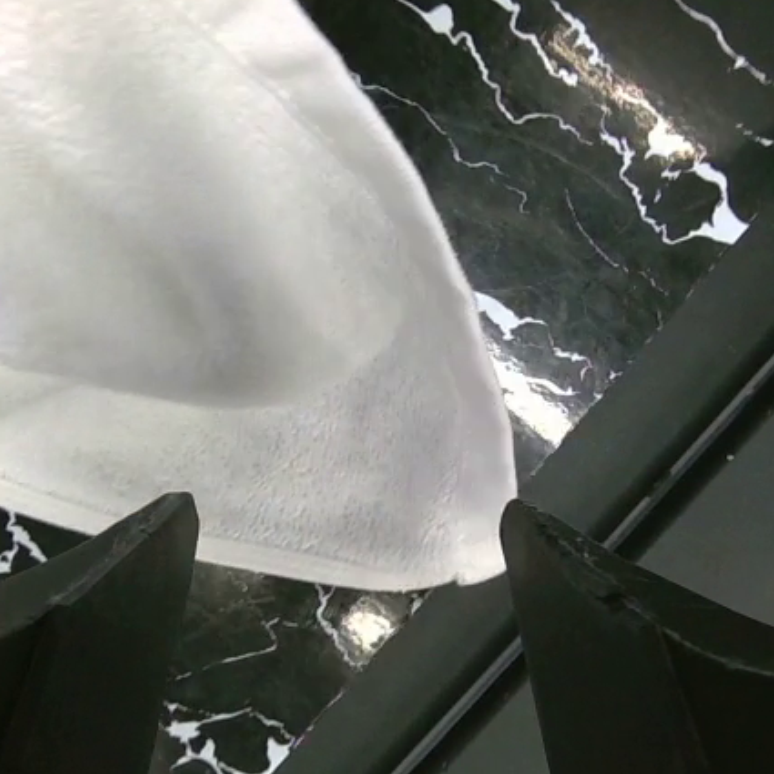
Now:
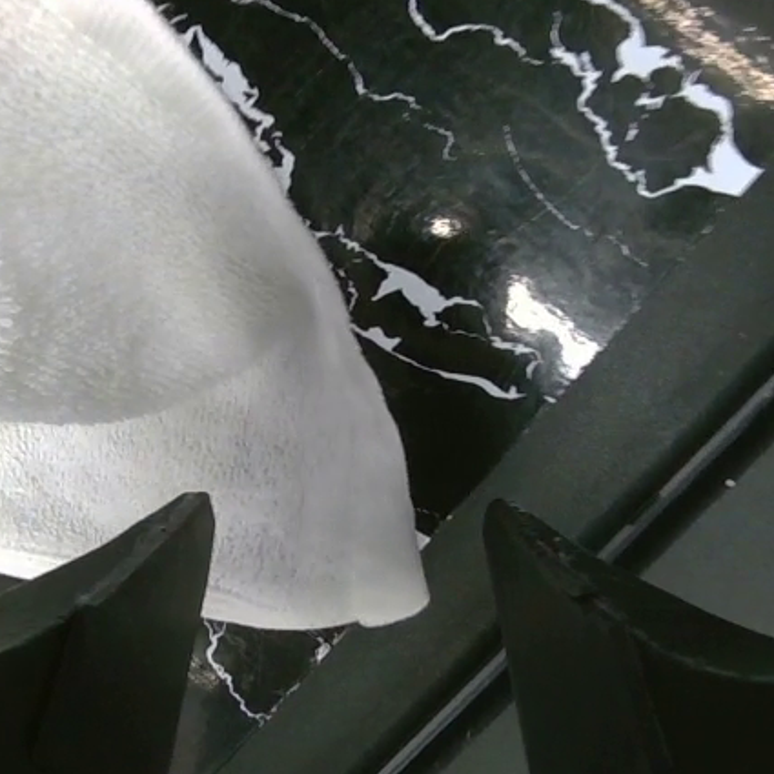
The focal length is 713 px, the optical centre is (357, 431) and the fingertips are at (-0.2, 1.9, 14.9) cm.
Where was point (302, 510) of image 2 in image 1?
[411, 488]
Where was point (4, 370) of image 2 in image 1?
[175, 357]
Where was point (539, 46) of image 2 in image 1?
[591, 131]
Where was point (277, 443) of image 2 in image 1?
[388, 433]
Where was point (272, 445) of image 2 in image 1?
[383, 435]
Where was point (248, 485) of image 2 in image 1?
[363, 469]
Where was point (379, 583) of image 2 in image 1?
[483, 544]
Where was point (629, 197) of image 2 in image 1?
[655, 244]
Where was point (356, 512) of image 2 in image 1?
[464, 484]
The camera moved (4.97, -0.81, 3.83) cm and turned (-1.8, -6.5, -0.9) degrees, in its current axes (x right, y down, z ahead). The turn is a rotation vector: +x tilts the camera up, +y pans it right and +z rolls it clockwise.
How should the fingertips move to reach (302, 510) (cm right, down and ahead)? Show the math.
Match in image 1: (411, 488)
Lens distortion: small
Without the rotation = (411, 488) rotated by (1.8, 6.5, 0.9) degrees = (492, 468)
Parallax in x = 492 − 302 = 190 px
Pixels from centre = 492 − 357 = 135 px
Depth = (focal length × move right − pixels from centre × move ahead) ÷ parallax = (713 × 4.97 − 135 × 3.83) ÷ 190 = (3543.61 − 517.05) ÷ 190 = 3026.56 ÷ 190 = 15.9 cm
Right of the camera = (x − centre x) × depth ÷ focal length = (302 − 357) × 15.9 ÷ 713 = -1.2 cm
Down from the camera = (y − centre y) × depth ÷ focal length = (510 − 431) × 15.9 ÷ 713 = 1.8 cm
Offset = (right, down, depth) − fingertips = (-1.2, 1.8, 15.9) − (-0.2, 1.9, 14.9) = (-1.0, -0.1, 1.0) cm
Would the fingertips close on that exact spot? maybe
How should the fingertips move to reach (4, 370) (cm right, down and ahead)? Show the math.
Match in image 1: (175, 357)
Lens distortion: small
Without the rotation = (175, 357) rotated by (1.8, 6.5, 0.9) degrees = (260, 334)
Parallax in x = 260 − 4 = 256 px
Pixels from centre = 260 − 357 = -97 px
Depth = (focal length × move right − pixels from centre × move ahead) ÷ parallax = (713 × 4.97 − (-97) × 3.83) ÷ 256 = (3543.61 − (-371.51)) ÷ 256 = 3915.12 ÷ 256 = 15.3 cm
Right of the camera = (x − centre x) × depth ÷ focal length = (4 − 357) × 15.3 ÷ 713 = -7.6 cm
Down from the camera = (y − centre y) × depth ÷ focal length = (370 − 431) × 15.3 ÷ 713 = -1.3 cm
Offset = (right, down, depth) − fingertips = (-7.6, -1.3, 15.3) − (-0.2, 1.9, 14.9) = (-7.4, -3.2, 0.4) cm
Would the fingertips close on that exact spot? no
